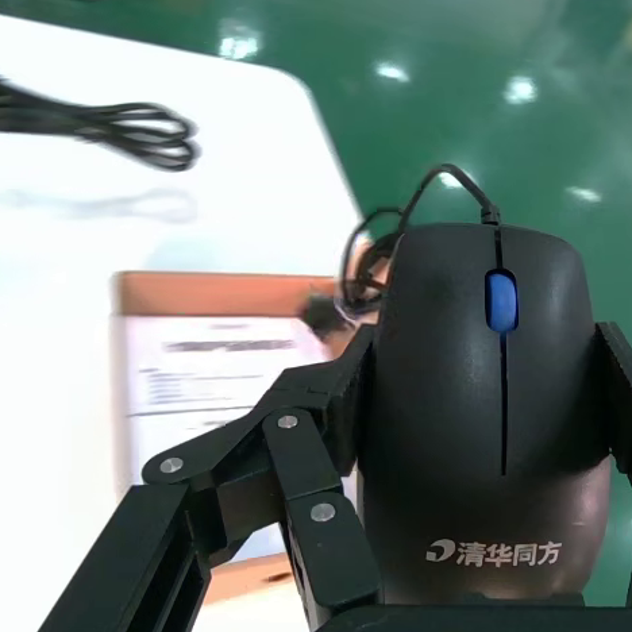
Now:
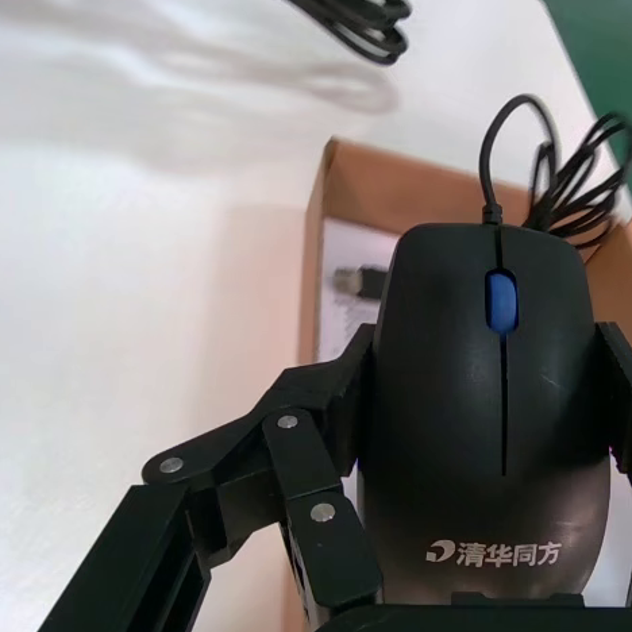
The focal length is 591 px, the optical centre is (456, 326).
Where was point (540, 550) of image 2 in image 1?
moved
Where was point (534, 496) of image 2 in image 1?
moved
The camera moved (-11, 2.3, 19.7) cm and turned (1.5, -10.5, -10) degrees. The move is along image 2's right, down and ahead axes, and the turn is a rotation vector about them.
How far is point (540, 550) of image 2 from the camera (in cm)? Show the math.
Same point in image 1: it moved, so can't triangulate
Depth ≈ 12.7 cm
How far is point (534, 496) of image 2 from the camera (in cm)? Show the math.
Same point in image 1: it moved, so can't triangulate
Depth ≈ 12.6 cm
